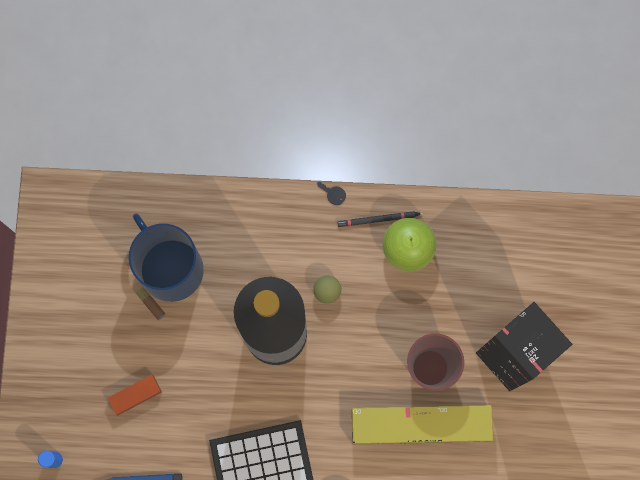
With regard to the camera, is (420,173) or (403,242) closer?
(403,242)

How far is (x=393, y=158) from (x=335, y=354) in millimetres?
997

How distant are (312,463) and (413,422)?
0.15m

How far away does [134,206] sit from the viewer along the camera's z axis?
72.33 inches

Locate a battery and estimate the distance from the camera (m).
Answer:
[150, 303], 1.796 m

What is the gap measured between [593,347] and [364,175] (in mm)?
1008

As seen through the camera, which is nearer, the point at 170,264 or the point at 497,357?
the point at 497,357

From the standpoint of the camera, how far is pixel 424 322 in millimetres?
1804

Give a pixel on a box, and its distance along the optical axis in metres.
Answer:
(524, 348), 1.590 metres

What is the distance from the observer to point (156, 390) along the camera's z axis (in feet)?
5.80

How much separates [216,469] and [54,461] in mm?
219

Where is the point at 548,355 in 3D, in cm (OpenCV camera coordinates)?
(28.5, 14.4, 158.8)

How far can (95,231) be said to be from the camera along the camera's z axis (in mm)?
1830

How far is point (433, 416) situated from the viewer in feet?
5.71

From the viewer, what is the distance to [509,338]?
1.59 meters

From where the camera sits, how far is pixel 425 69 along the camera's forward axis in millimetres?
2762

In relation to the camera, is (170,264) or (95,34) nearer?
(170,264)

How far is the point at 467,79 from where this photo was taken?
9.048 ft

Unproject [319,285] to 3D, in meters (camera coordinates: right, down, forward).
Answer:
(-0.001, 0.064, 1.778)
